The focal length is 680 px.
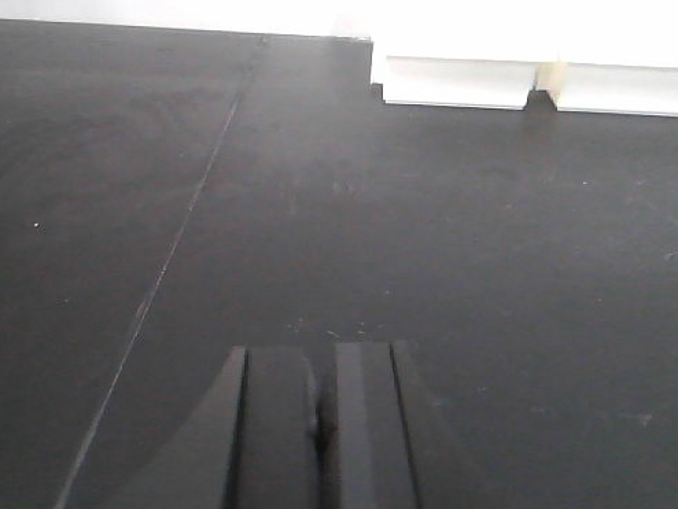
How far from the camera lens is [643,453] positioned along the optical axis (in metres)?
0.300

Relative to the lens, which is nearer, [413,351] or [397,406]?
[397,406]

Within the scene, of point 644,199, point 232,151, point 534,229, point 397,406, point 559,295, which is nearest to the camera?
point 397,406

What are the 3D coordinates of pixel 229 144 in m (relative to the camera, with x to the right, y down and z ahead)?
(-0.087, -0.088, 0.534)

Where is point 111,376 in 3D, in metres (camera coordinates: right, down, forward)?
(-0.108, 0.058, 0.322)

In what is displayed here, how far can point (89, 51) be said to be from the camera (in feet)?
2.314

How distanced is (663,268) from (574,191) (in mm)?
96

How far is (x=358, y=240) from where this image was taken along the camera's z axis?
42.5 centimetres

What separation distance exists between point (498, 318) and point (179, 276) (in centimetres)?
18.0

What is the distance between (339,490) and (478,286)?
32.2 centimetres

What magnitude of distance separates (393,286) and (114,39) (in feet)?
1.701

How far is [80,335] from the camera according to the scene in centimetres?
34.4

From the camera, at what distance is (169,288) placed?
37.8 centimetres

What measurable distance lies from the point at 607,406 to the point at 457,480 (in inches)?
10.59

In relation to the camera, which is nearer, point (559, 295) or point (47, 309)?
point (47, 309)

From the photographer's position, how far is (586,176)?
51.1 cm

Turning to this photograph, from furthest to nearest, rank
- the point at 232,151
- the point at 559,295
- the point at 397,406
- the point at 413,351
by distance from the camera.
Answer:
1. the point at 232,151
2. the point at 559,295
3. the point at 413,351
4. the point at 397,406

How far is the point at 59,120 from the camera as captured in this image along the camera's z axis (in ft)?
1.833

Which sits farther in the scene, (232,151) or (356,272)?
(232,151)

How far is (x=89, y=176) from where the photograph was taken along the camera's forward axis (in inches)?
18.90

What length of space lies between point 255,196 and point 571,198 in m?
0.222

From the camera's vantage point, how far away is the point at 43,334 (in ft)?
1.128

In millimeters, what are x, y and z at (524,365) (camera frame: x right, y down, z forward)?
(91, 55, 340)
